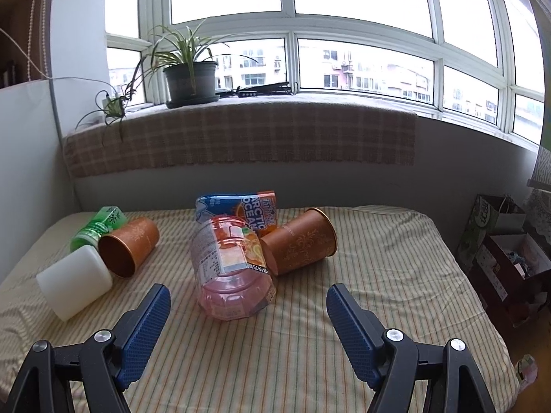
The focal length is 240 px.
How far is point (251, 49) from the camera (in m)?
0.995
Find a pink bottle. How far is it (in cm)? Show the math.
Location: (224, 236)
Opposite edges: (211, 218), (243, 317)
Apparent size = sqrt((243 - 211)^2 + (317 - 218)^2) = 104 px
True size: about 11.4 cm
Depth = focal length * true size / apparent size = 240 * 11.4 / 104 = 26.3 cm
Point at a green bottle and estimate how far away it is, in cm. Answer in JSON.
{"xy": [110, 218], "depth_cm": 36.4}
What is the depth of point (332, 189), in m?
0.519
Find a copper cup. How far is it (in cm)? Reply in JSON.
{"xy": [132, 246], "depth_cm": 28.9}
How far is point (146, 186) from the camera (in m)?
0.562
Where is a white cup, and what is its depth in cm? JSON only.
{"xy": [79, 278], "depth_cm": 23.7}
